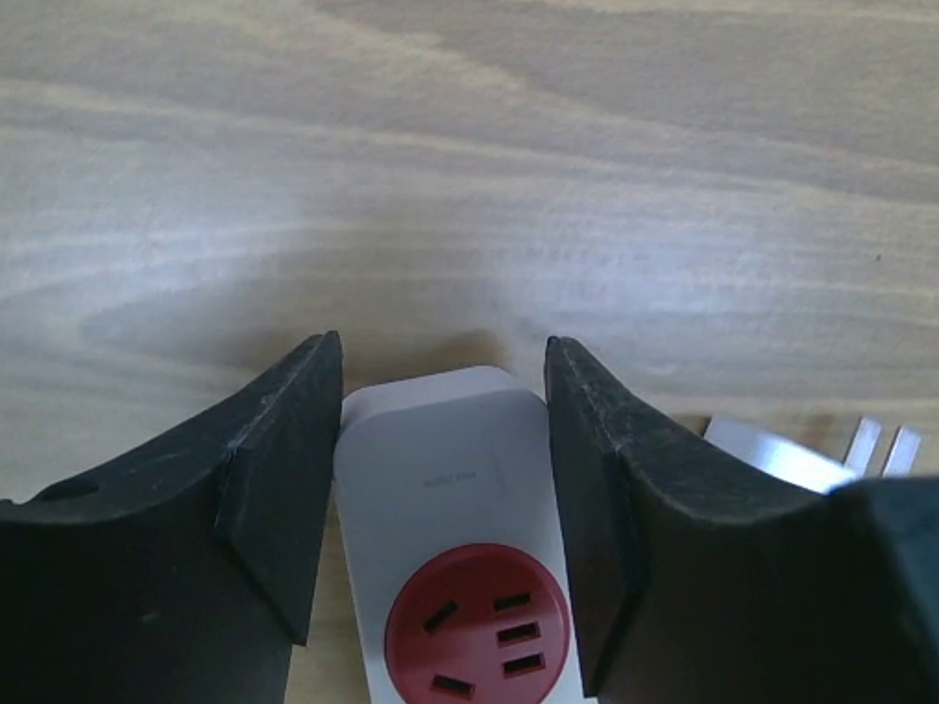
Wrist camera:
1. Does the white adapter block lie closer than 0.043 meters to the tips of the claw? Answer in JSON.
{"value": true}
